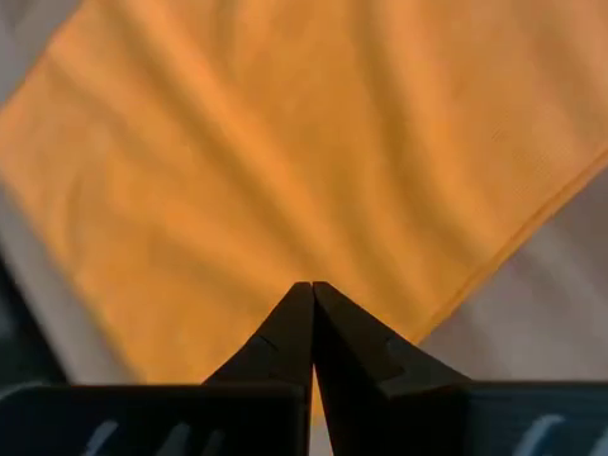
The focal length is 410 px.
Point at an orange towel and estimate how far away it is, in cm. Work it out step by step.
Pixel: (245, 146)
Endpoints: (10, 191), (576, 191)
Span in the image = 576 − 10 = 566 px
Physical span ≈ 34.5 cm
Depth = focal length × physical span ÷ span in the image = 410 × 34.5 ÷ 566 = 25.0 cm
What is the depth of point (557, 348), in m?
0.19
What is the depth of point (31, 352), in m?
0.28
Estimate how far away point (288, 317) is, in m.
0.08
